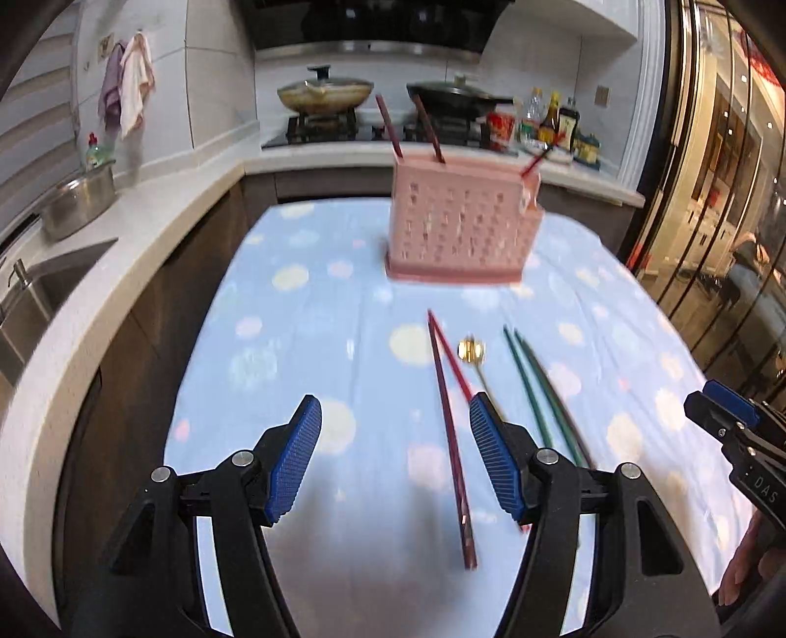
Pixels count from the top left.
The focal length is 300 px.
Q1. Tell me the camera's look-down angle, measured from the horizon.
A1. Around 44°.

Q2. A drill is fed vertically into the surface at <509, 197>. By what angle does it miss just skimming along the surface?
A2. Around 2°.

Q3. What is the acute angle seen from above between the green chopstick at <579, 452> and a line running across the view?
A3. Around 76°.

